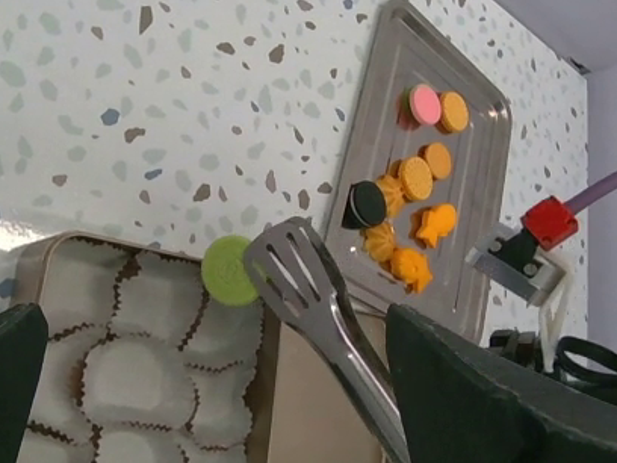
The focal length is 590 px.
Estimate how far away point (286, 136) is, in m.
0.544
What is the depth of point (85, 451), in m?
0.375
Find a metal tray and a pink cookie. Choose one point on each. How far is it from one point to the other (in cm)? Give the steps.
Metal tray: at (412, 53), depth ≈ 67.4 cm
Pink cookie: at (422, 99), depth ≈ 65.1 cm
Gap in the image plane ≈ 5.7 cm
Depth gap = 67.4 − 65.1 = 2.3 cm
Total distance = √(gap in the image plane² + depth gap²) = √(5.7² + 2.3²) = 6.1 cm
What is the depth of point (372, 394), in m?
0.324
